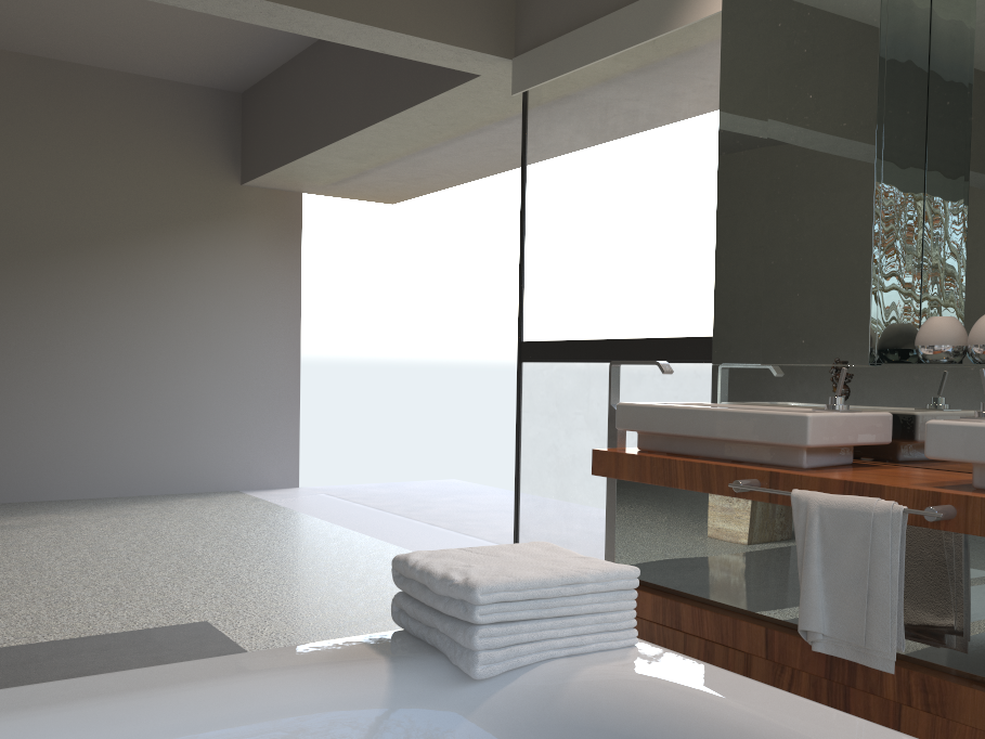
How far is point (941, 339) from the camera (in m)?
2.580
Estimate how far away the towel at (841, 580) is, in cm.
215.8
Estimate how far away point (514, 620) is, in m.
1.528
